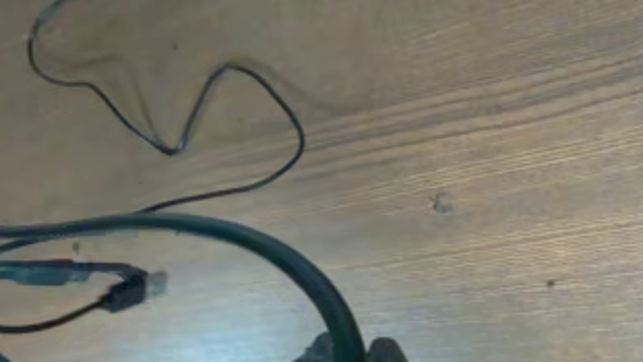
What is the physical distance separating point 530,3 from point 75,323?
1.623ft

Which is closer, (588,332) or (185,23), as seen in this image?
(588,332)

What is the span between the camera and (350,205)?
472 millimetres

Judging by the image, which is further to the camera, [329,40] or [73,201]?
[73,201]

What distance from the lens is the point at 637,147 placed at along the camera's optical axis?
37.0 centimetres

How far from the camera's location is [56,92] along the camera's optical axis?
59.9 centimetres

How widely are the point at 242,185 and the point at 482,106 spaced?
19.7 cm

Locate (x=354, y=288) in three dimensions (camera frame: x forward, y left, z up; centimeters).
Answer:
(48.5, -2.5, -7.6)

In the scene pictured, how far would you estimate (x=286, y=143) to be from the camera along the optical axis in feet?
1.605

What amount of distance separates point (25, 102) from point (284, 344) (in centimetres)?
32.4

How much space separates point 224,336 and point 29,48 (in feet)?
1.003

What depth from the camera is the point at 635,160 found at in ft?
1.221

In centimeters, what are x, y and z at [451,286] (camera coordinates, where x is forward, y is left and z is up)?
(44.6, -8.7, -6.9)

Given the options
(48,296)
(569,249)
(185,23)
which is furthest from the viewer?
(48,296)

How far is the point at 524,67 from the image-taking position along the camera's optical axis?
15.46 inches

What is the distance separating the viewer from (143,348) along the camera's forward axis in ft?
1.987

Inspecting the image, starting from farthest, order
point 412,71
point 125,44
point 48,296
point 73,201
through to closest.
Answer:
point 48,296 → point 73,201 → point 125,44 → point 412,71

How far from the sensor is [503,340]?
0.436 metres

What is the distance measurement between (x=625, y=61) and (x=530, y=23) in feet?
0.191

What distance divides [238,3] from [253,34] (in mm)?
26

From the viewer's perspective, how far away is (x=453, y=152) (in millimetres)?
426

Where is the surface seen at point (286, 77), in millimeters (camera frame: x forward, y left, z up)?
(478, 24, 74)
